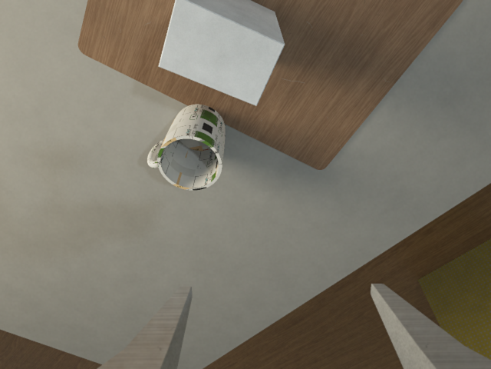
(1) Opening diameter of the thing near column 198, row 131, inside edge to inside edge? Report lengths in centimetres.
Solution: about 8 cm
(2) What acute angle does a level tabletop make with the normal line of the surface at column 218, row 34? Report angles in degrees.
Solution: about 90°
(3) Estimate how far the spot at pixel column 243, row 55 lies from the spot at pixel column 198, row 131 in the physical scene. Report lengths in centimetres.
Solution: about 15 cm
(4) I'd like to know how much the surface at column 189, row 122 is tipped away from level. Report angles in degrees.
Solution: about 89°
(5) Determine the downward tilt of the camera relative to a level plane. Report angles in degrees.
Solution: about 54°
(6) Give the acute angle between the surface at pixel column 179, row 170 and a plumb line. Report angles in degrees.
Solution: about 0°
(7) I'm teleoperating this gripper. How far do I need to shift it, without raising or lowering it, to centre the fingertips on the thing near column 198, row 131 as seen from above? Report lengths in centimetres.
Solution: about 16 cm
